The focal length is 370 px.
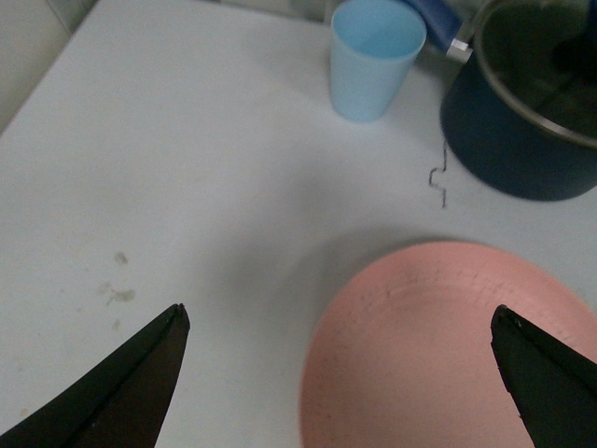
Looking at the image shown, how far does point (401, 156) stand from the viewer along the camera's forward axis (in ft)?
1.157

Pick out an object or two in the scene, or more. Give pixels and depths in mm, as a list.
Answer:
- pink plate (448, 345): 273 mm

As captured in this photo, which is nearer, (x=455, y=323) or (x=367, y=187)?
(x=455, y=323)

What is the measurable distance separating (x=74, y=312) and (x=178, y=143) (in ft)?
0.554

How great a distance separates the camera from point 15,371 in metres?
0.256

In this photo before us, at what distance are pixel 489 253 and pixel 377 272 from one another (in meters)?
0.088

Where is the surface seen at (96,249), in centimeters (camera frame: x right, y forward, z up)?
(-16.3, 29.9, -1.6)

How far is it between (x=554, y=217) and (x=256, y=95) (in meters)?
0.303

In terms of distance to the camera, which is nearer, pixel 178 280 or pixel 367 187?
pixel 178 280

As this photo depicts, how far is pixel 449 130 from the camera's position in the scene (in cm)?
35.2

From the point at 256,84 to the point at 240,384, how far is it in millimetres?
285

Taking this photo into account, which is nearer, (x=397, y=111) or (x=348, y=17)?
(x=348, y=17)

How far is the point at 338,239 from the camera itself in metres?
0.312

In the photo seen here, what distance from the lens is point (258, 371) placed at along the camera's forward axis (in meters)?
0.265

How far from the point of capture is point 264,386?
0.260 meters

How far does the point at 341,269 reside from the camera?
301mm

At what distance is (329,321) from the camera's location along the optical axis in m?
0.256

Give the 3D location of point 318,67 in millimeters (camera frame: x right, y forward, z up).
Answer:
(21, 395, 172)
